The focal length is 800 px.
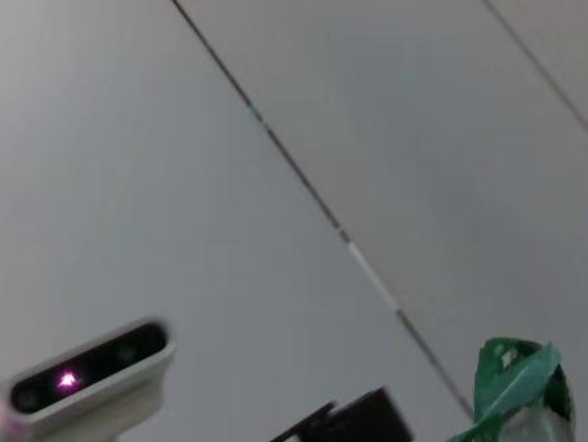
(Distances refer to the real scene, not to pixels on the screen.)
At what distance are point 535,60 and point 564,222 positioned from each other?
0.446ft

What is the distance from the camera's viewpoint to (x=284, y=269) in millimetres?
910

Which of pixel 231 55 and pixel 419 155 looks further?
pixel 231 55

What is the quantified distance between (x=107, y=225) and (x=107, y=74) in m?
0.182

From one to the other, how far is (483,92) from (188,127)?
1.314 ft

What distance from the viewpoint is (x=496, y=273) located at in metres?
0.745

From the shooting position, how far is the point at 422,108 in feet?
2.375

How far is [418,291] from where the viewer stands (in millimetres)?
872

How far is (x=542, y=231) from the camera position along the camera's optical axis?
0.669m

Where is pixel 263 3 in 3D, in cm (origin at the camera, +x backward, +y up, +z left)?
(-86.0, 23.0, 3.2)

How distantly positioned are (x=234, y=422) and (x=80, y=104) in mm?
388

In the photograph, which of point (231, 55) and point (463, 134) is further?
point (231, 55)

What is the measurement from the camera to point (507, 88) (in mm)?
627

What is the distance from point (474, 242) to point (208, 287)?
297 millimetres

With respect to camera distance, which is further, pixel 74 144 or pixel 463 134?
pixel 74 144

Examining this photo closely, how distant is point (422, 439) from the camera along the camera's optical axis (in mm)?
871

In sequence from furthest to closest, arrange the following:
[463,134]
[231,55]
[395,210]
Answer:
[231,55], [395,210], [463,134]

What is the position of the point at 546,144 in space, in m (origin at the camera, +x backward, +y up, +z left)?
(-0.621, 0.059, -0.196)

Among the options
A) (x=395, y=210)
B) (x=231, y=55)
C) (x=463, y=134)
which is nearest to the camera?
(x=463, y=134)

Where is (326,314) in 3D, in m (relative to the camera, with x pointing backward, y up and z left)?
(-0.901, -0.105, -0.036)

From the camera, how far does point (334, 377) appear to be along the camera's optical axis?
2.877 ft

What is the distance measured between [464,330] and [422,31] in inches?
12.64

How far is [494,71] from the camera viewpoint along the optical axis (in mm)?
631
